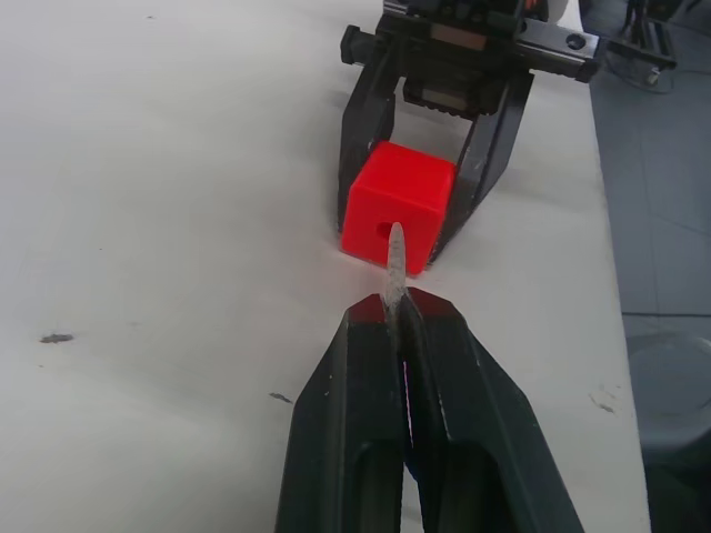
Let me know the depth of pixel x=451, y=339. Roughly is fine.
It's about 0.07 metres away.
What's the depth of pixel x=469, y=202 in this frame? Roughly is fine.
The camera is 0.14 metres from pixel x=469, y=202.
How much farther away does pixel x=417, y=40 sit than pixel x=580, y=408? Roughly is fine.
0.02 metres.
